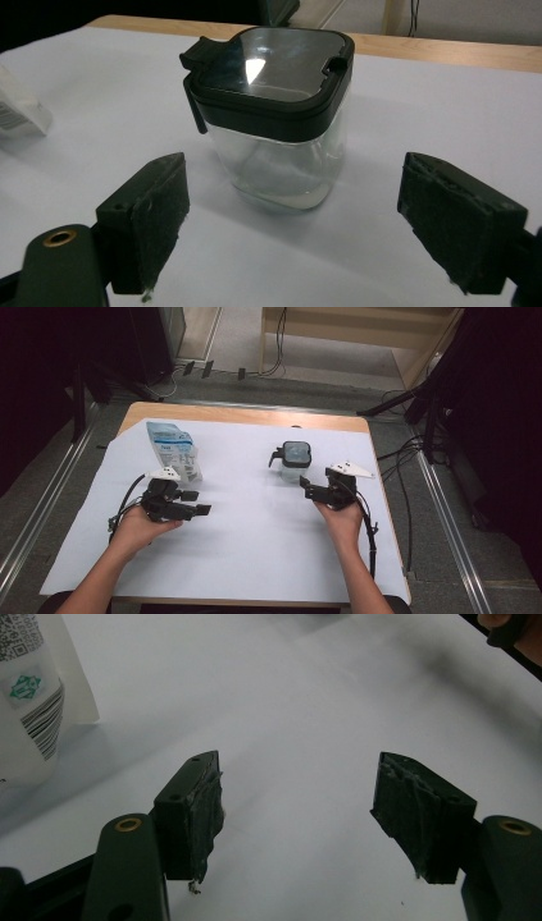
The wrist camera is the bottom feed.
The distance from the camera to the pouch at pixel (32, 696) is 9 cm.
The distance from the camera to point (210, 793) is 9 cm.
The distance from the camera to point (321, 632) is 27 cm.
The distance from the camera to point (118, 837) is 7 cm.
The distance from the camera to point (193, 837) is 7 cm.
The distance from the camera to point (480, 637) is 41 cm.
